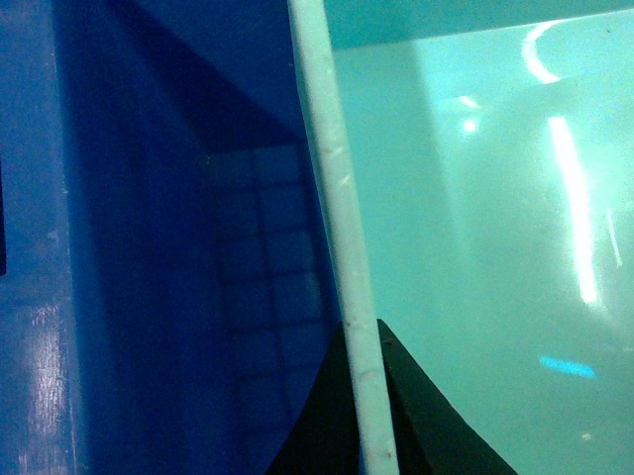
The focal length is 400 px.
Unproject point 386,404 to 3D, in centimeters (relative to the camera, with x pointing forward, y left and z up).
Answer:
(7.0, -1.1, -2.8)

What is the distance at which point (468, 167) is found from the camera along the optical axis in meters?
0.160

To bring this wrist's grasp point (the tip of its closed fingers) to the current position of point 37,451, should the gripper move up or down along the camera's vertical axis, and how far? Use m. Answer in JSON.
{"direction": "down", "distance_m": 0.022}

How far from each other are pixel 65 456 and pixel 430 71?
0.552 feet

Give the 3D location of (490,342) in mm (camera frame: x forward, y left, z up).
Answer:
(154, -64, -38)

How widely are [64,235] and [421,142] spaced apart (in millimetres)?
126

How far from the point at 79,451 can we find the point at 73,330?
0.027 m

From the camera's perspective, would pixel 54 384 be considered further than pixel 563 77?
No

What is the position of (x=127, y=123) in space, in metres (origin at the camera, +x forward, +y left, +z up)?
(0.144, 0.072, 0.045)

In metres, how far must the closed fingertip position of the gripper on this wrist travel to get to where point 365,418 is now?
0.034

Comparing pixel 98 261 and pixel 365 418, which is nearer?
pixel 365 418

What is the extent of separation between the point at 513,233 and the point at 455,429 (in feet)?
0.368

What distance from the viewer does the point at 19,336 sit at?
94mm

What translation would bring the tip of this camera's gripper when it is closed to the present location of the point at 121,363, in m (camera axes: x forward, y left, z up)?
(0.008, 0.064, -0.010)

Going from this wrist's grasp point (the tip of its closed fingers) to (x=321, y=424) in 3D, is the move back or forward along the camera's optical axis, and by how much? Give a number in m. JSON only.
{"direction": "back", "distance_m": 0.034}

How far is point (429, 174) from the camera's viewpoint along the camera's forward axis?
6.31 inches

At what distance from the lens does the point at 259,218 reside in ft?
0.780

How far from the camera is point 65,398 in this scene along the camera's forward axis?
0.091 meters

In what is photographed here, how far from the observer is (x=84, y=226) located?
10.5 centimetres

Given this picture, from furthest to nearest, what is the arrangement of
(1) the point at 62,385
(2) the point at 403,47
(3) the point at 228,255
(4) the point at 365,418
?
(3) the point at 228,255, (2) the point at 403,47, (1) the point at 62,385, (4) the point at 365,418

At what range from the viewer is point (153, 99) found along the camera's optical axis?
0.170 meters

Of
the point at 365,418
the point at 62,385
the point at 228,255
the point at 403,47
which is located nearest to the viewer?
the point at 365,418

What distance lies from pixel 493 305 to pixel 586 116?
0.089 metres

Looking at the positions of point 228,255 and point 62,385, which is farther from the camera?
point 228,255

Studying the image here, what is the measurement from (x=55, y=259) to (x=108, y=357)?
2.8 centimetres

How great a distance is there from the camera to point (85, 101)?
0.381 ft

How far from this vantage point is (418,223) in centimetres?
16.1
